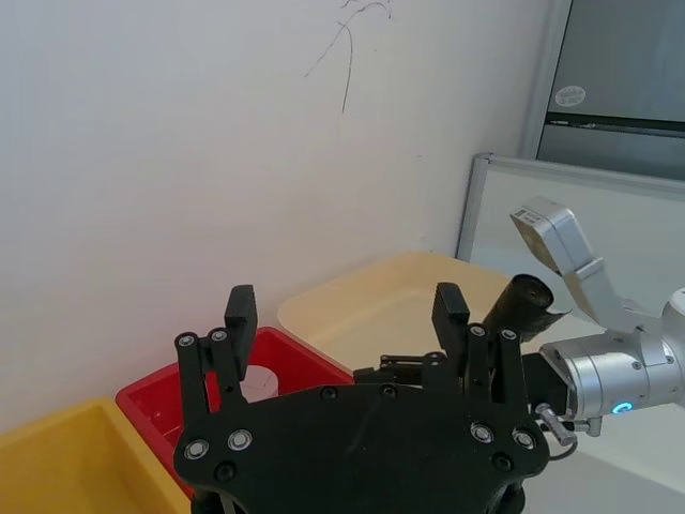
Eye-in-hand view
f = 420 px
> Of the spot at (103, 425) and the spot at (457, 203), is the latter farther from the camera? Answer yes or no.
yes
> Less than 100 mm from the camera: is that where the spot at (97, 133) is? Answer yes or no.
no
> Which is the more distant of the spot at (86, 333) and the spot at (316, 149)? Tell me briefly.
I'd go with the spot at (316, 149).
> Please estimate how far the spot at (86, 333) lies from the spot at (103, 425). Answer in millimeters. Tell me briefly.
Just about 88 mm.
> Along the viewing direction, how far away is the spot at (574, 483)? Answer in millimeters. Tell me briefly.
Looks like 452 mm.
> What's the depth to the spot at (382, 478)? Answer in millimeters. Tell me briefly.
I'd estimate 99 mm.
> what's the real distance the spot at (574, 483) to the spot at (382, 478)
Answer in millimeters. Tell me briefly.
approx 469 mm
